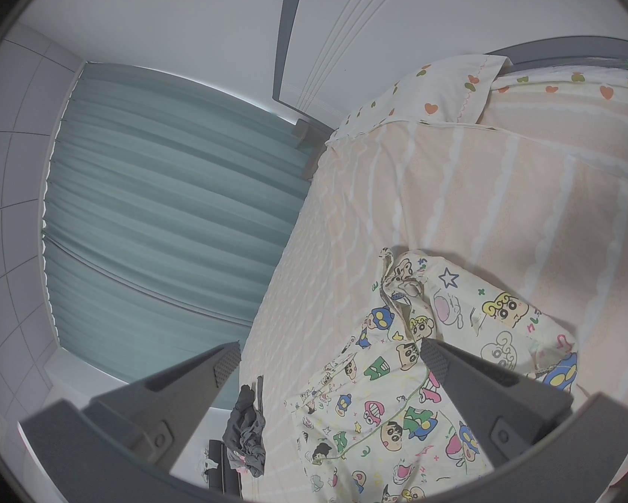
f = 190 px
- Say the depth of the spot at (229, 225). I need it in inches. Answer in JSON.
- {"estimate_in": 56.4}
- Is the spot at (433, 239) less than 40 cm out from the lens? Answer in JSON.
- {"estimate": true}
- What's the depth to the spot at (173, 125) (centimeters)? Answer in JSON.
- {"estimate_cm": 108.3}
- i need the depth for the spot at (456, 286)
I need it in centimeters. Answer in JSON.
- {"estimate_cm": 19.3}
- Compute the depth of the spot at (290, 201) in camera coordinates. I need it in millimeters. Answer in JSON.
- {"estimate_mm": 1508}
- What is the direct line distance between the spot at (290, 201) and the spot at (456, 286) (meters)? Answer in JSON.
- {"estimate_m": 1.432}
